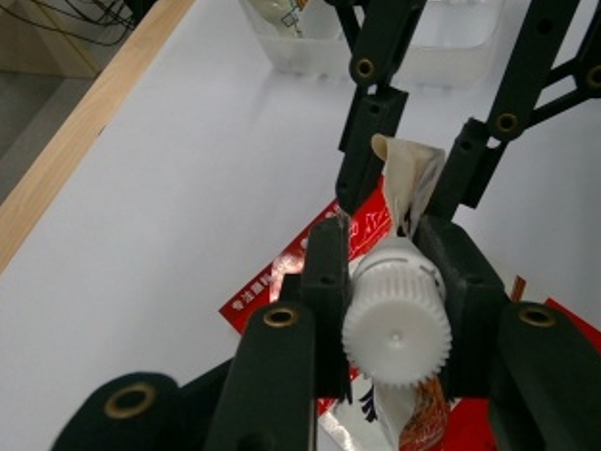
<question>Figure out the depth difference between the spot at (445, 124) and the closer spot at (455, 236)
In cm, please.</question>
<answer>Around 25.5 cm, I think.</answer>
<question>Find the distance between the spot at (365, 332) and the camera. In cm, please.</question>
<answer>Roughly 7.6 cm.</answer>
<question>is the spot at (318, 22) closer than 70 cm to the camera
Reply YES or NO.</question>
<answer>YES</answer>
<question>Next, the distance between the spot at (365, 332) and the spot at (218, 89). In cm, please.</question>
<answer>I get 41.4 cm.</answer>
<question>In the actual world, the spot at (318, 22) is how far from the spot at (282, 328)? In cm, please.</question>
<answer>About 40.5 cm apart.</answer>
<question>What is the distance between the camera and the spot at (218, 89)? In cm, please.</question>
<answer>Its depth is about 44.5 cm.</answer>
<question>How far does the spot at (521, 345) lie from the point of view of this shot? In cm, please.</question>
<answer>I'd say 6.0 cm.</answer>
